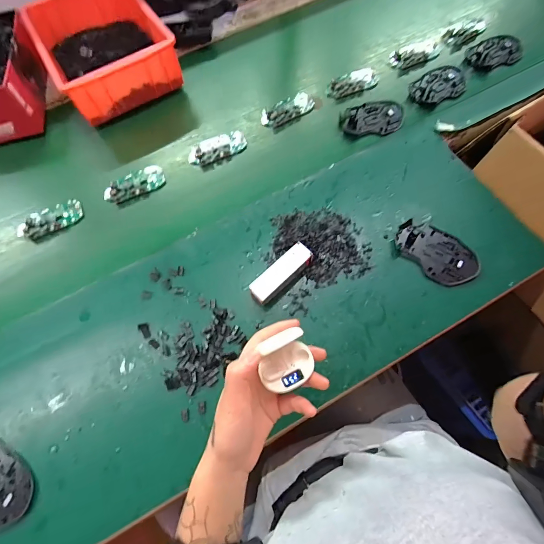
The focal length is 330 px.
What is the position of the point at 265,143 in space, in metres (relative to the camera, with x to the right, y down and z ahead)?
(-0.012, -0.224, 0.570)

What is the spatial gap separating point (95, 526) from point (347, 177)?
22.02 inches

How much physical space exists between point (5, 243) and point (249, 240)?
386 millimetres

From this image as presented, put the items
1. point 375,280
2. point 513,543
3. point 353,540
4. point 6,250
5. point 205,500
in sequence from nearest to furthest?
1. point 513,543
2. point 353,540
3. point 205,500
4. point 375,280
5. point 6,250

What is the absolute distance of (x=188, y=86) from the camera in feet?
2.04

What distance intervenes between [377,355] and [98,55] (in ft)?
2.52

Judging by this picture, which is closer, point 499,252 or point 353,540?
point 353,540

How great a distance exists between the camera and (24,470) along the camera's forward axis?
1.261 feet

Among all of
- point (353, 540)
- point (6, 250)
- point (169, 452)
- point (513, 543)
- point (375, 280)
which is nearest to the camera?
point (513, 543)

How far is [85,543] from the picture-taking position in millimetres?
356

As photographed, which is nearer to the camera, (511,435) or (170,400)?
(511,435)

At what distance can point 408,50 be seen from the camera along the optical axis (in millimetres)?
628

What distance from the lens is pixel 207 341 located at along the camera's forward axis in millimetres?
428

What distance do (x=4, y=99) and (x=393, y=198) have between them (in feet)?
2.13

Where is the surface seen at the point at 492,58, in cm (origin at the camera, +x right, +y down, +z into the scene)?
(41.1, -39.7, 60.8)

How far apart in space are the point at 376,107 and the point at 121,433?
64.0cm

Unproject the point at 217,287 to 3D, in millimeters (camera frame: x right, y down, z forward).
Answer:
(-77, 23, 463)

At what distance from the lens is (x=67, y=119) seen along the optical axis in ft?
1.98

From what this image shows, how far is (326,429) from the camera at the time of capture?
47.6 centimetres

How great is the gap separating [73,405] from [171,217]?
28.9 cm

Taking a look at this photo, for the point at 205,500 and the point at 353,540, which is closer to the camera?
the point at 353,540

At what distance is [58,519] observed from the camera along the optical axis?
0.36 meters

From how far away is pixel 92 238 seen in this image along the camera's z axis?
504mm
